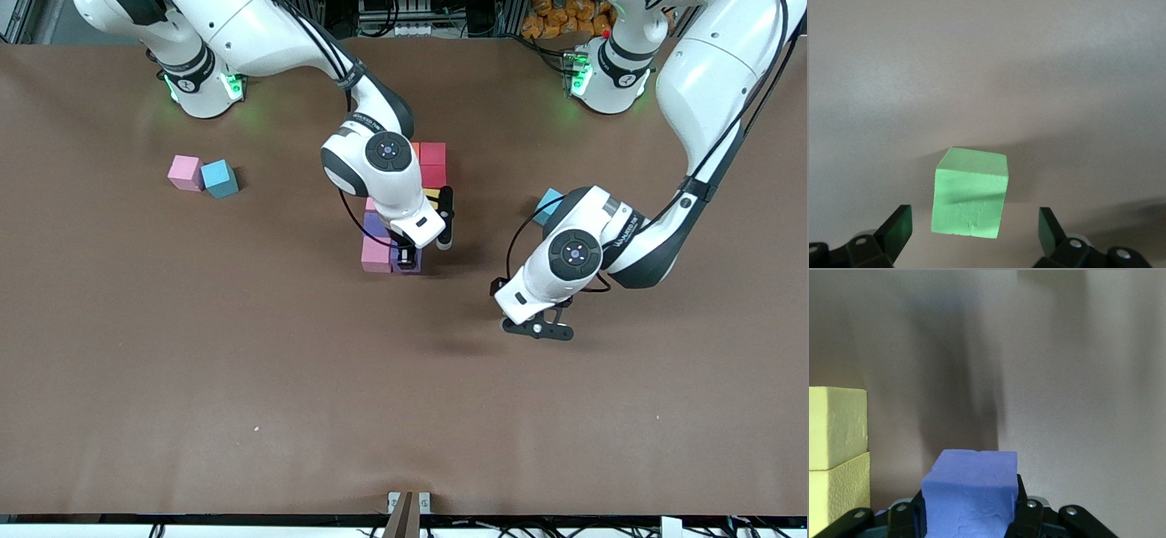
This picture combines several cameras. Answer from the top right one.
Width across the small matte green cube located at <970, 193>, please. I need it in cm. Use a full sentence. The small matte green cube located at <970, 193> is approximately 5.9 centimetres in width.
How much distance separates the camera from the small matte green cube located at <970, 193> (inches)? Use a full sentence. Looking through the camera, the small matte green cube located at <970, 193> is about 7.1 inches away.
